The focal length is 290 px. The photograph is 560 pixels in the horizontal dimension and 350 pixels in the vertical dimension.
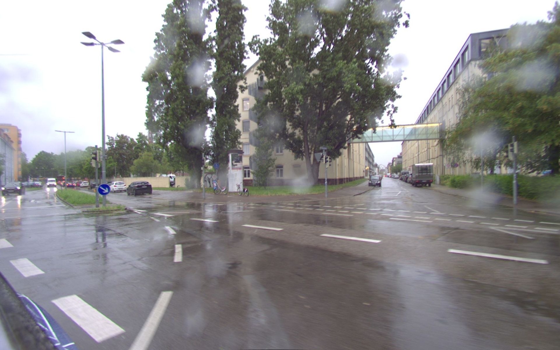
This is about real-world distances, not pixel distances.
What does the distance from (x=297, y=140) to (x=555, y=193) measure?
2524 centimetres

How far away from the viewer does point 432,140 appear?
2588 inches

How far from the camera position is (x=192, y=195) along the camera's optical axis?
29415 mm

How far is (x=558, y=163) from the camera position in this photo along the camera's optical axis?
15900 millimetres

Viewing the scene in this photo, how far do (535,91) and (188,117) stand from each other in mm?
29456

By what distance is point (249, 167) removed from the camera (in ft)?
159

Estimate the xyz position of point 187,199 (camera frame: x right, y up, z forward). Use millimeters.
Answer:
(-7664, -2152, 25258)

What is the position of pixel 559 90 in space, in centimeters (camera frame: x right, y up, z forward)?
(1460, 418, 1497)

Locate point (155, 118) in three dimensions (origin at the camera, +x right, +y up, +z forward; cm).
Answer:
(-1338, 605, 3250)

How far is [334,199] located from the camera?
21.7m

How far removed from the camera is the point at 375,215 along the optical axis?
1173cm

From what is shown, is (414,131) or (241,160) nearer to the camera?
(241,160)

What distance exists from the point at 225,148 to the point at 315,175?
12.0 meters

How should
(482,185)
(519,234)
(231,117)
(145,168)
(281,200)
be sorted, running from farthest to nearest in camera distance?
(145,168), (231,117), (482,185), (281,200), (519,234)

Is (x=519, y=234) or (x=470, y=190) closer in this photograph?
(x=519, y=234)

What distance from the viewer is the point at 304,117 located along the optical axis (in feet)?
101

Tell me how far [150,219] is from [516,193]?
21718 mm

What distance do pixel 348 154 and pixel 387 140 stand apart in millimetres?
8299

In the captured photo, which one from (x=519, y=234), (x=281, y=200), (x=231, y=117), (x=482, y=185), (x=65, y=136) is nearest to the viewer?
(x=519, y=234)

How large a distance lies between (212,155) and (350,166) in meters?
37.1

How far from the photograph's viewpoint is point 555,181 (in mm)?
14491

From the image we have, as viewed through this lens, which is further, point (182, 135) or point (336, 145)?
point (336, 145)

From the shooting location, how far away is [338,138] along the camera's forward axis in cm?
3328
